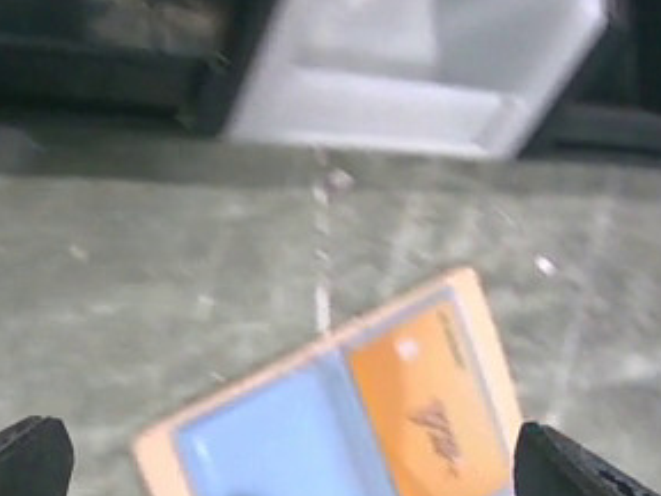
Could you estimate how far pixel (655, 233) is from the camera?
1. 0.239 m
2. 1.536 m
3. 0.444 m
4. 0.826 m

3

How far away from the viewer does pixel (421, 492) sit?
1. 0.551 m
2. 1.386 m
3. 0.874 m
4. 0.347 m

4

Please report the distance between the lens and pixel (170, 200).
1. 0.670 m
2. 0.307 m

2

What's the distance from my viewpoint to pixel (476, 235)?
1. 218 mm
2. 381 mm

2

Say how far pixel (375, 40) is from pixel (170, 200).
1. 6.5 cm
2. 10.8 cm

2

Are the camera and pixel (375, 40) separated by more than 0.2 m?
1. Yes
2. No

1

